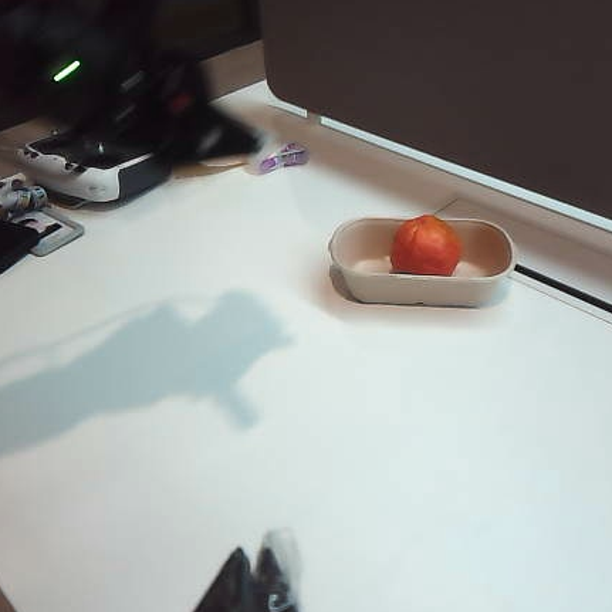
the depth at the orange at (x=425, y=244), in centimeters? 65.4 cm or so.
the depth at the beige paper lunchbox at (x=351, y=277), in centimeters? 65.8 cm or so.
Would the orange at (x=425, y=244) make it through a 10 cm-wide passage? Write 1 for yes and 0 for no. 1
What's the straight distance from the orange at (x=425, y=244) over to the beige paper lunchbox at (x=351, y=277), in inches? ~3.2 in
